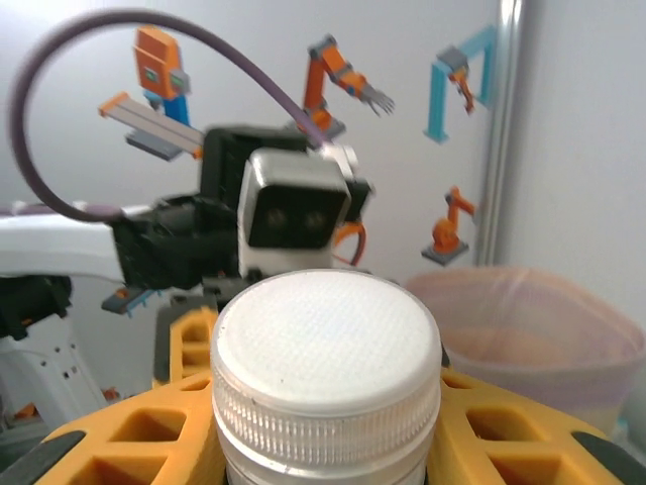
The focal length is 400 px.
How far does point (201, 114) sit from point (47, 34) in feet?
0.754

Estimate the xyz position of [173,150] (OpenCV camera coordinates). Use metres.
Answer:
(-0.260, -0.158, 0.683)

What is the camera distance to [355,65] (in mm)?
733

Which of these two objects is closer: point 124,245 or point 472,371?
point 124,245

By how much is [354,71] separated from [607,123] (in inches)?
17.70

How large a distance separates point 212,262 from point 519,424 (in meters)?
0.248

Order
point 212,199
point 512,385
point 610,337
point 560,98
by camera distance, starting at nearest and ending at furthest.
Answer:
point 212,199 → point 512,385 → point 610,337 → point 560,98

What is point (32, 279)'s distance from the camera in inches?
15.59

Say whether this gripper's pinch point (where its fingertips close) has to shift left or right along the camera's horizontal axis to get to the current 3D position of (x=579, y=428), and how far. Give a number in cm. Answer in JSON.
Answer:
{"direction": "right", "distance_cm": 4.1}

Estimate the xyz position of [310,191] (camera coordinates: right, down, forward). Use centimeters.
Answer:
(-0.6, -2.1, 17.0)

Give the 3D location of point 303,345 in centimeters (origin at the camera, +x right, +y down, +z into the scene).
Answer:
(-0.3, 1.7, 6.7)

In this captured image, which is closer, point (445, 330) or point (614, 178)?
point (445, 330)

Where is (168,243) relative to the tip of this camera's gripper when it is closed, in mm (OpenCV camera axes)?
(-111, -33, 188)

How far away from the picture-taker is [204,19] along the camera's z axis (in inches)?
25.06

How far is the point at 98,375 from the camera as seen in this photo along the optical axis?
0.765 m

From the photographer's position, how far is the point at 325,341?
68mm

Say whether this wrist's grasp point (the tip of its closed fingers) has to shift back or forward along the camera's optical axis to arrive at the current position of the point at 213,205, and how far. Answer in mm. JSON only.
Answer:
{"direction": "forward", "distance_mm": 184}

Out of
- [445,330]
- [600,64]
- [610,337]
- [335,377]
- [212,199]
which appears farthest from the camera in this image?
[600,64]

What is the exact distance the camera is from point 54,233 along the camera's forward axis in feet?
1.071

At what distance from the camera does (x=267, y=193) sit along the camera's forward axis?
6.50 inches

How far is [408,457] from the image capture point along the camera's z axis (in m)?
0.063

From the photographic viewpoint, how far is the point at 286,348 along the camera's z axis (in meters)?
0.066

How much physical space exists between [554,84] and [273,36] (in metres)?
0.546

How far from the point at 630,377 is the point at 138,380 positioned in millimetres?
803

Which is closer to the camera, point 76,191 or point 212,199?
point 212,199

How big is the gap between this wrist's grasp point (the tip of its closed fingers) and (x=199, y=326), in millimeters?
89
